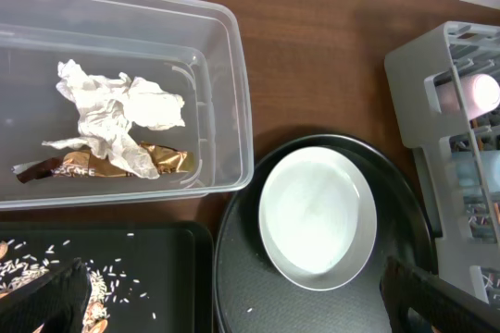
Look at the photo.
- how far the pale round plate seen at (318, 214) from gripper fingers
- Approximately 34.1 cm
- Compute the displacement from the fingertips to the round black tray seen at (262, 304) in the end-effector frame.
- 3.1 cm right; 24.1 cm down; 18.5 cm forward
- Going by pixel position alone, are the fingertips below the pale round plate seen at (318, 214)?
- Yes
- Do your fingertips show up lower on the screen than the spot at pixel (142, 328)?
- No
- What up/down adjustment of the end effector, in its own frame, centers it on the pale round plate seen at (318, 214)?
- 16.9 cm down
